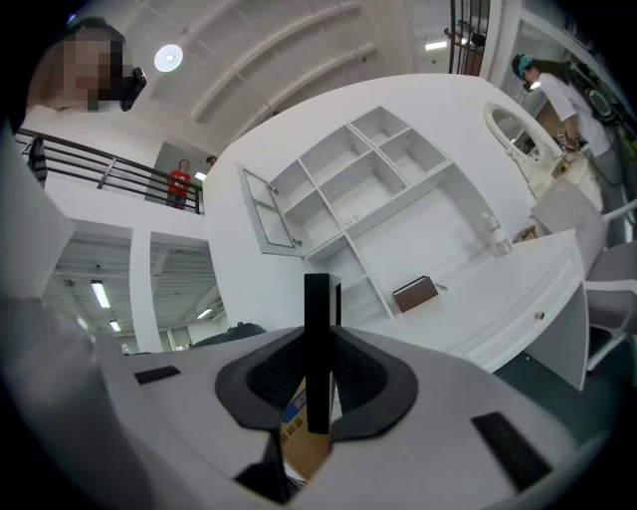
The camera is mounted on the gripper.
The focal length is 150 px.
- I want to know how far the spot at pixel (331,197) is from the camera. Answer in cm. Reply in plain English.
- The estimated depth of the spot at pixel (331,197) from the camera is 101.0 cm.
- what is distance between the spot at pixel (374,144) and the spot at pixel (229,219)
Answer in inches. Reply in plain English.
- Going straight from the spot at pixel (374,144) to the spot at pixel (229,219) covers 66.6 in.
